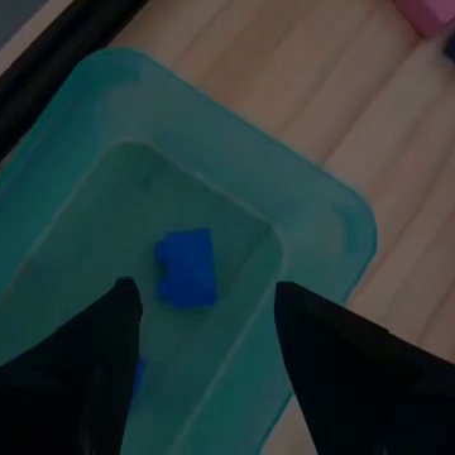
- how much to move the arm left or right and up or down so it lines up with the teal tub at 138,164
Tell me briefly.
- Just 3 centimetres to the left and 2 centimetres up.
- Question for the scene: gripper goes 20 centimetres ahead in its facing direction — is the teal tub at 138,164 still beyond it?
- No
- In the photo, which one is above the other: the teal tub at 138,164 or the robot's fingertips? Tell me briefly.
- The teal tub at 138,164 appears above the robot's fingertips in the photo.
